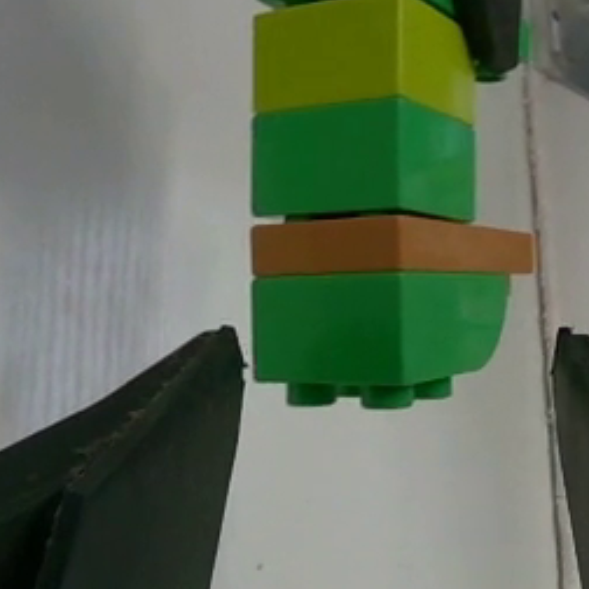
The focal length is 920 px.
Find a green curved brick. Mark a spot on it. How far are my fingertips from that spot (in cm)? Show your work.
Where the fingertips would meet: at (392, 358), depth ~ 14.9 cm
Green curved brick: at (335, 335), depth ~ 15.9 cm
Forward = object depth - fingertip depth = 15.9 - 14.9 = 1.0 cm
Right of the fingertips ~ -1.0 cm
Down from the fingertips ~ -0.3 cm
Total distance = sqrt(forward**2 + right**2 + down**2) = sqrt(1.0**2 + (-1.0)**2 + (-0.3)**2) = 1.4 cm
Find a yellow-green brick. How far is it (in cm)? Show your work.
Position in the image: (365, 45)
Opposite edges: (257, 48), (469, 57)
Size in pixels = sqrt((469 - 257)**2 + (57 - 48)**2) = 212 px
True size ~ 4.0 cm
Distance from the camera = focal length * true size / size in pixels = 920 * 4.0 / 212 = 17.4 cm
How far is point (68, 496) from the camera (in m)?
0.08
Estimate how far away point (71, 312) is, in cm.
27.3
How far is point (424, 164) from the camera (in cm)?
16.2
